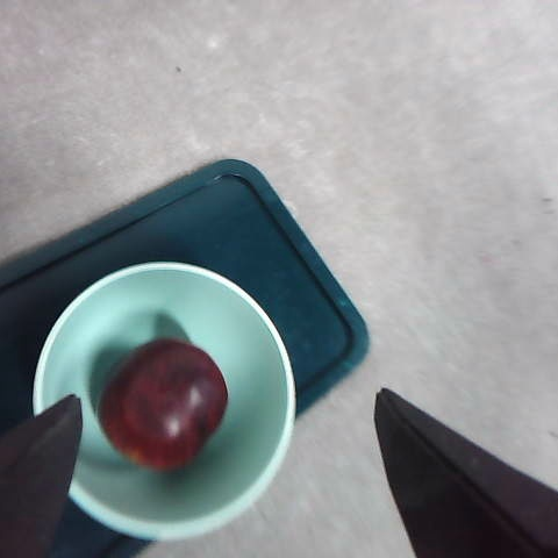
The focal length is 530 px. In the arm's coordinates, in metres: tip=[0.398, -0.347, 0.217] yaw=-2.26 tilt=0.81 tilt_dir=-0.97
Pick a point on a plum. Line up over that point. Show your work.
Plum: at (165, 403)
Spot straight below the gripper: (148, 459)
Error right in the picture ≈ 0.004 m
Error up in the picture ≈ 0.023 m
Picture right, in the arm's axes = (cos(yaw), sin(yaw)) = (cos(-2.26), sin(-2.26)) = (-0.636, -0.772)
Picture up, in the arm's axes = (-sin(yaw), cos(yaw)) = (0.772, -0.636)
Move = error right * picture right + error up * picture up = 0.004 * (-0.636, -0.772) + 0.023 * (0.772, -0.636) = (0.015, -0.018) m
New position = tip + move = (0.398, -0.347) + (0.015, -0.018) = (0.413, -0.365) m
Distance to move = sqrt(0.015^2 + (-0.018)^2) = 0.023 m
Lined up to begin with (within 0.02 m)? 0.023 >= 0.02, so no
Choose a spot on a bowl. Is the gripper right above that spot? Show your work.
Bowl: at (273, 349)
Spot straight below the gripper: (148, 459)
Error right in the picture ≈ 0.060 m
Error up in the picture ≈ 0.055 m
Picture right, in the arm's axes = (cos(yaw), sin(yaw)) = (cos(-2.26), sin(-2.26)) = (-0.636, -0.772)
Picture up, in the arm's axes = (-sin(yaw), cos(yaw)) = (0.772, -0.636)
Move = error right * picture right + error up * picture up = 0.060 * (-0.636, -0.772) + 0.055 * (0.772, -0.636) = (0.004, -0.081) m
New position = tip + move = (0.398, -0.347) + (0.004, -0.081) = (0.402, -0.428) m
Distance to move = sqrt(0.004^2 + (-0.081)^2) = 0.081 m
Lined up (within 0.02 m)? 0.081 >= 0.02, so no
